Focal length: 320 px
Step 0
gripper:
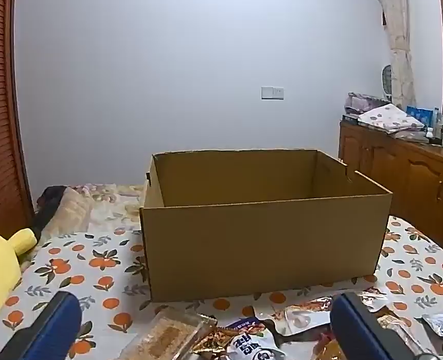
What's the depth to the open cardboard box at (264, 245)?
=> About 0.34 m
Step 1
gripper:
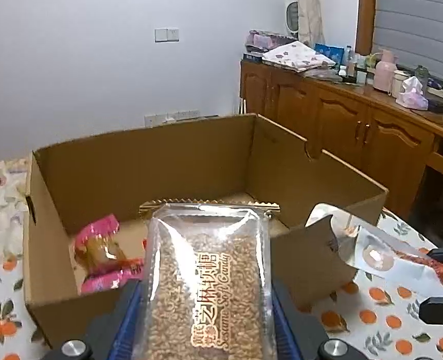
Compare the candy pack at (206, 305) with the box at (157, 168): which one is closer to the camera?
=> The candy pack
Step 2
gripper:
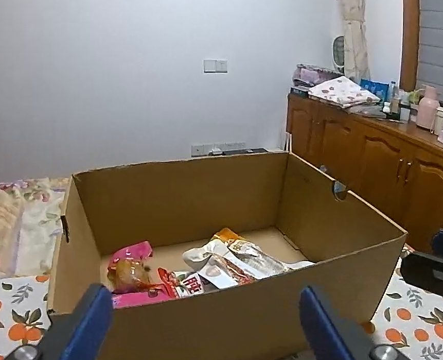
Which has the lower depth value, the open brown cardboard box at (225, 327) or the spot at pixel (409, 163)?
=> The open brown cardboard box at (225, 327)
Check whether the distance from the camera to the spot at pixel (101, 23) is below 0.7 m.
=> No
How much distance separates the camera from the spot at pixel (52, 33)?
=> About 1.60 m
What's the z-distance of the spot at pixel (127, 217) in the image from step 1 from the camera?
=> About 0.41 m
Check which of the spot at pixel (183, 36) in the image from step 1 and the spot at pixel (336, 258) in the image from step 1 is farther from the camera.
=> The spot at pixel (183, 36) in the image from step 1
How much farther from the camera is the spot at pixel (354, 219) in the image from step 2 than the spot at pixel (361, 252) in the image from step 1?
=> 0.17 m
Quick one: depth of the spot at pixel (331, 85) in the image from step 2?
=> About 1.94 m
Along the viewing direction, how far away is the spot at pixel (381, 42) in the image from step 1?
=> About 1.69 m
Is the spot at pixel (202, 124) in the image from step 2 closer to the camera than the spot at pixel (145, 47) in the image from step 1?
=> No
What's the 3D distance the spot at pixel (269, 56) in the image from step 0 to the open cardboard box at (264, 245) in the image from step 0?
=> About 2.08 m
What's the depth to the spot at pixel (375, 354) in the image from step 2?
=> About 0.07 m
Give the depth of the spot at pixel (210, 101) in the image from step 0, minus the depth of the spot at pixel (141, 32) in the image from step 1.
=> 0.35 m
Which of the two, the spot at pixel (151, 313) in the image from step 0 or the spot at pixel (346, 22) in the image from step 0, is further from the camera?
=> The spot at pixel (346, 22) in the image from step 0
